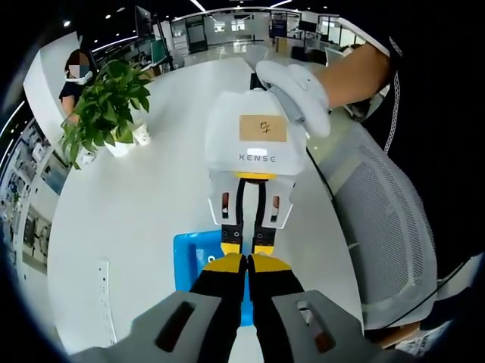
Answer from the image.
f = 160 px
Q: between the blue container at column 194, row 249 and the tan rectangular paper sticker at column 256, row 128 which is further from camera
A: It's the blue container.
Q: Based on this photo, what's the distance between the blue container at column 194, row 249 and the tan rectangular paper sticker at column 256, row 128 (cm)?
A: Close to 28 cm.
